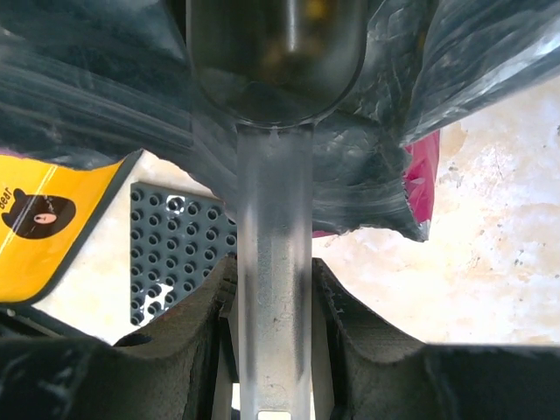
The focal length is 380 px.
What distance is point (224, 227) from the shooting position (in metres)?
0.278

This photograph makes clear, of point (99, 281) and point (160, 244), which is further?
point (99, 281)

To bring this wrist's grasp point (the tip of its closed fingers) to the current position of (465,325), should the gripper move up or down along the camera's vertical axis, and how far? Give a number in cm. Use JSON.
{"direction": "down", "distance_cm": 5.9}

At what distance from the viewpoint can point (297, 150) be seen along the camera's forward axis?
0.110 metres

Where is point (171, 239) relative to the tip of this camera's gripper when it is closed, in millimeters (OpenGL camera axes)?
(-81, -1, -143)

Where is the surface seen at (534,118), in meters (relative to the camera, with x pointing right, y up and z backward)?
(0.145, 0.052, -0.212)

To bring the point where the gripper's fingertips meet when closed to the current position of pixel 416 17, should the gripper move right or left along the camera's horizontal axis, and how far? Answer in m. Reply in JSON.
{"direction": "right", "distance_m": 0.043}

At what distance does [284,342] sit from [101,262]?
27.4 cm

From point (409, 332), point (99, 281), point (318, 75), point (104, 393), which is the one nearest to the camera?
point (104, 393)

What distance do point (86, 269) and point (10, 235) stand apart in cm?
6.7

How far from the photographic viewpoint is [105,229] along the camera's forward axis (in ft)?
1.057

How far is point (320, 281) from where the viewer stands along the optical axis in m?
0.111

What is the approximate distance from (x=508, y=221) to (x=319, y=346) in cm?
19.1

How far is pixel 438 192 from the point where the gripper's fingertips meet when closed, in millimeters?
140

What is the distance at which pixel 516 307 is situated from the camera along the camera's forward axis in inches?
9.60

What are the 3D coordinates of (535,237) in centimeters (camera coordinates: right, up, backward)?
(15.8, -1.7, -22.9)

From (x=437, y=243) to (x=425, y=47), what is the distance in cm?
16.0

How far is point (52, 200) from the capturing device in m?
0.287

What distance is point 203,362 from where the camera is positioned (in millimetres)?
65

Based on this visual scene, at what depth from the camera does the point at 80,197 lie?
298 mm

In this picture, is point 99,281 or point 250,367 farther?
point 99,281

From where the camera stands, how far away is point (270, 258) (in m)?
0.112

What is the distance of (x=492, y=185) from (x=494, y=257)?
0.156ft

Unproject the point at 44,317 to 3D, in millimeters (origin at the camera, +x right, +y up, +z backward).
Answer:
(-237, -108, -380)

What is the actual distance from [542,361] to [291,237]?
8.3 centimetres

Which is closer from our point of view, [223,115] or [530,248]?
[223,115]

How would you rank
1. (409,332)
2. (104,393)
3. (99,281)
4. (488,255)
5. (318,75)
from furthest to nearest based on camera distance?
(99,281) > (409,332) > (488,255) > (318,75) > (104,393)
